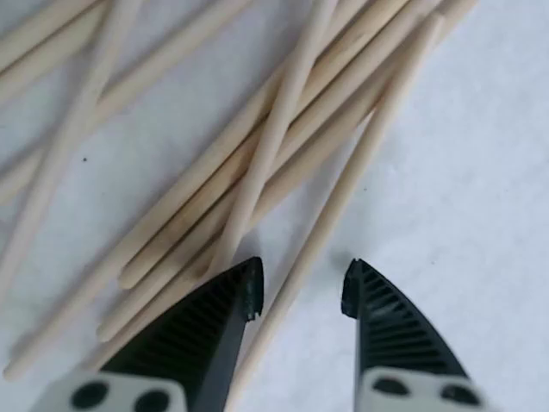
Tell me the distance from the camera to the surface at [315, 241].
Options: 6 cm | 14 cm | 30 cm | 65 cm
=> 14 cm
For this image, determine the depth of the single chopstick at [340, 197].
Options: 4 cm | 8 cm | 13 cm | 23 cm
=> 13 cm
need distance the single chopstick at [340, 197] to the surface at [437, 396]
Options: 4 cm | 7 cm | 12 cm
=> 7 cm
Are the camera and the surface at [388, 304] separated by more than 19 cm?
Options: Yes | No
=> No
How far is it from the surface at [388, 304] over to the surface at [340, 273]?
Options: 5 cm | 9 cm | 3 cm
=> 5 cm
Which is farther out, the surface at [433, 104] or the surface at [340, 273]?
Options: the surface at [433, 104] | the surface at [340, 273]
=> the surface at [340, 273]
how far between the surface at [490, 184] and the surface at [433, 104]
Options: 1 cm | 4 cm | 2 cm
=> 4 cm
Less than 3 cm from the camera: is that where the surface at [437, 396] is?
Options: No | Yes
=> No
